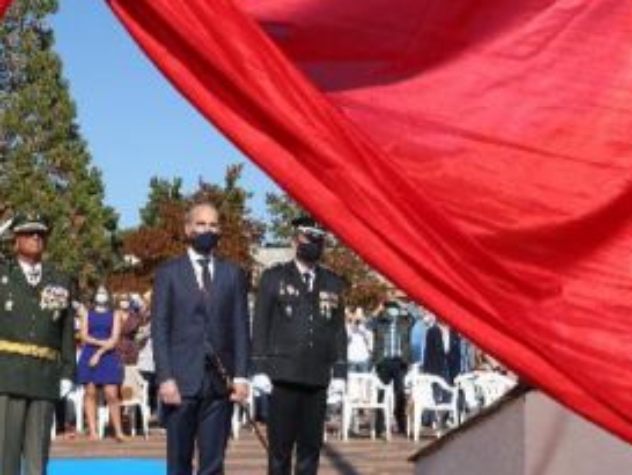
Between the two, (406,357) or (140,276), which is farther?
(140,276)

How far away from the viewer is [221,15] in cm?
272

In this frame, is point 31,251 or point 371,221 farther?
point 31,251

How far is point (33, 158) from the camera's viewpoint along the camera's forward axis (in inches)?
2134

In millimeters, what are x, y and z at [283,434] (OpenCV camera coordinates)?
(-231, 1405, 9593)

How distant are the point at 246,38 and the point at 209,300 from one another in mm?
5994

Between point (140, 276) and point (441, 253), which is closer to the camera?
point (441, 253)

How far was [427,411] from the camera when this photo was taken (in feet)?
69.3

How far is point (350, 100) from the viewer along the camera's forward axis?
110 inches

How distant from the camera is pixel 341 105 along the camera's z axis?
2783 millimetres

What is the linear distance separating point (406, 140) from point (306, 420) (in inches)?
274

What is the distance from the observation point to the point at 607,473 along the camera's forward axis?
3867 millimetres

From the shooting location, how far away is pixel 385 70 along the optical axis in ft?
9.32

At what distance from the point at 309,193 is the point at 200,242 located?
599cm

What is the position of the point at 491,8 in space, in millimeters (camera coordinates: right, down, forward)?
(371, -484, 2900)

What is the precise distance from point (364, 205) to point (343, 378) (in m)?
17.1

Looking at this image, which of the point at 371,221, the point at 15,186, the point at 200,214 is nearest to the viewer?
the point at 371,221

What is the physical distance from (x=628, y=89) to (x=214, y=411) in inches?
238

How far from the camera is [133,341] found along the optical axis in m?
20.2

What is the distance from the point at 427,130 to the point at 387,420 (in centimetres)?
1649

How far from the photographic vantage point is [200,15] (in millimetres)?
2709

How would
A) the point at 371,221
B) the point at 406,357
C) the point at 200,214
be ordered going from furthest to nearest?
1. the point at 406,357
2. the point at 200,214
3. the point at 371,221

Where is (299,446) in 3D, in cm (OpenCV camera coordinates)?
(-12, 148, 956)
